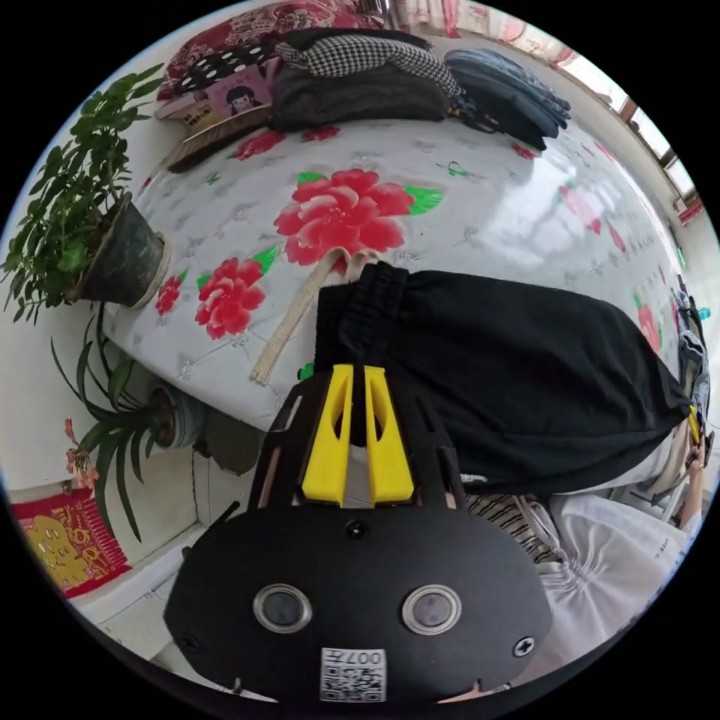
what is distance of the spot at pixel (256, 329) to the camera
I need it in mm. Approx. 257 millimetres
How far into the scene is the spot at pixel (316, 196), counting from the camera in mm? Approx. 264 millimetres
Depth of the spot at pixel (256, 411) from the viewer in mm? Approx. 252 millimetres
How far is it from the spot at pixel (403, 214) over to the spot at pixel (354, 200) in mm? Approx. 76 millimetres
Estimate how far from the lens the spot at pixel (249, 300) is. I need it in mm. Approx. 263 millimetres
